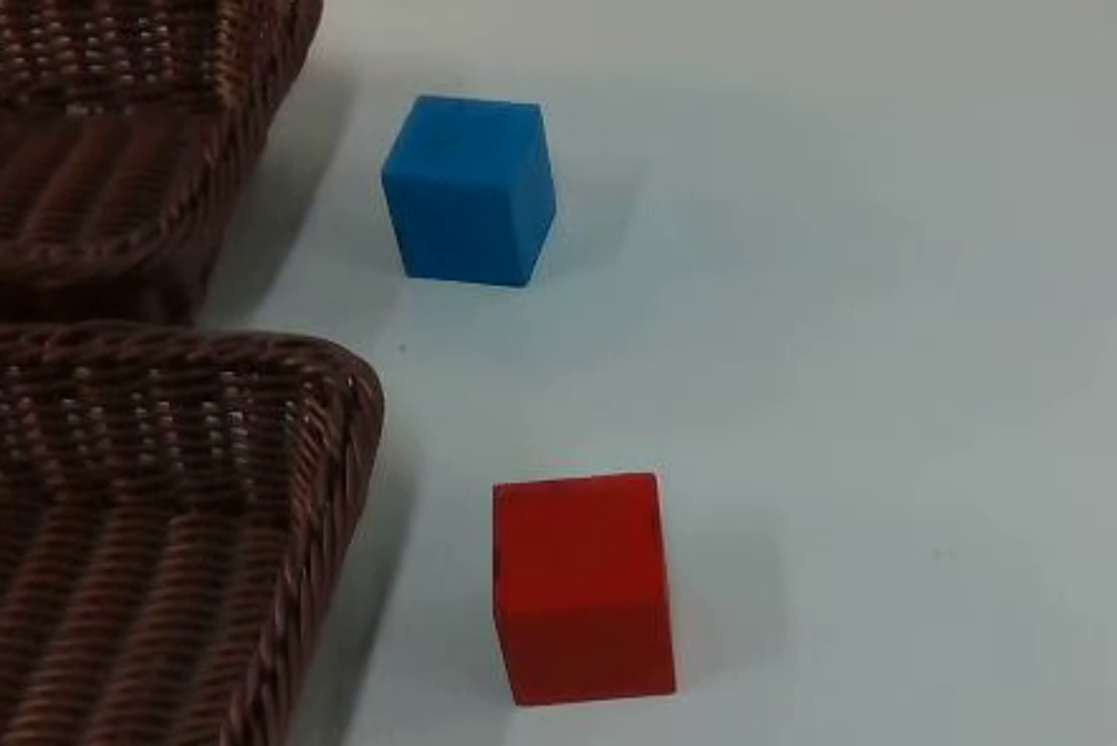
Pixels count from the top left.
Is the red cube at column 582, row 590's width bigger than 10 cm? Write 1 for yes and 0 for no. 0
Quick check: width of the blue cube at column 468, row 188? Somewhere near 6.8 cm.
